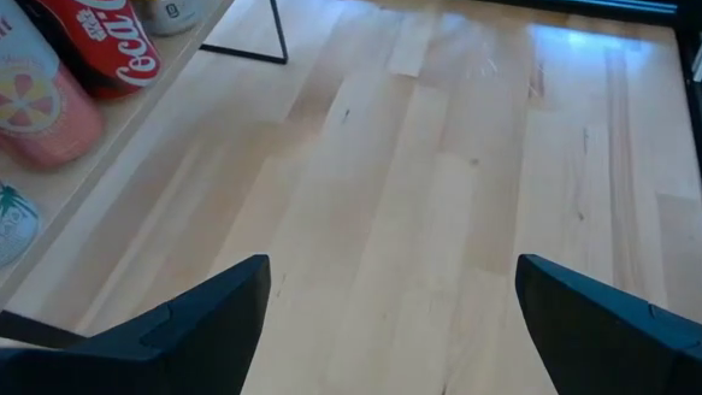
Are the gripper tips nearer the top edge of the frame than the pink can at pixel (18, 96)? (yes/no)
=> no
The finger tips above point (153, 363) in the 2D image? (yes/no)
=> yes
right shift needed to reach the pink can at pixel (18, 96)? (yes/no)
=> no
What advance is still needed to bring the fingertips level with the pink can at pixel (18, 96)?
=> 0.129 m
